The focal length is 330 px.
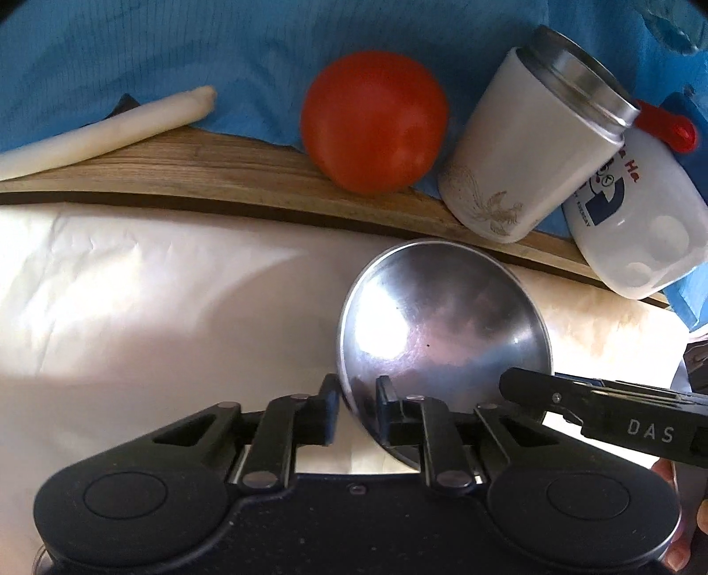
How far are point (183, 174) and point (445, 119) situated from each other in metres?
0.14

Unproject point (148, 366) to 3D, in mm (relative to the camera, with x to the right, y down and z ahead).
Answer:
(-120, 35, 164)

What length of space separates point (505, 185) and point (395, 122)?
0.193 ft

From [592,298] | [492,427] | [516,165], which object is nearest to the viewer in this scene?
[492,427]

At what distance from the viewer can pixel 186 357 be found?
0.17 metres

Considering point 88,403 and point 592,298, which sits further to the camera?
point 592,298

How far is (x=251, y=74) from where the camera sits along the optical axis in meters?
0.15

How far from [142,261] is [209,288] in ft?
0.17

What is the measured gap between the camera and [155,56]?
0.13m

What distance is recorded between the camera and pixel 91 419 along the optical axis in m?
0.14

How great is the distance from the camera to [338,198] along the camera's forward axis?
160 mm

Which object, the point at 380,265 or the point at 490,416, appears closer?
the point at 490,416

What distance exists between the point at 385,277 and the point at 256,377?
89 mm

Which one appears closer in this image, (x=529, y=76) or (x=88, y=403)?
(x=529, y=76)

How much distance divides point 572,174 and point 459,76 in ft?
0.24

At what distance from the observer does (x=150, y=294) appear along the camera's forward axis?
178 mm

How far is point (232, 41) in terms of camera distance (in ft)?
0.43

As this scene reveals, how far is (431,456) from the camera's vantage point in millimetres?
69

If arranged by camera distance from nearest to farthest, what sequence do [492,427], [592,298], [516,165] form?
[492,427]
[516,165]
[592,298]

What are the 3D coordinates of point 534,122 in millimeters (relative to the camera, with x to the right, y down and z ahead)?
(72, -74, 104)

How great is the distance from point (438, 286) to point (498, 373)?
0.06 metres

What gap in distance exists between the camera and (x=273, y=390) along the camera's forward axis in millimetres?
176

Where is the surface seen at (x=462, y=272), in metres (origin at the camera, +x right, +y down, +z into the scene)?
(0.060, -0.019, 0.178)
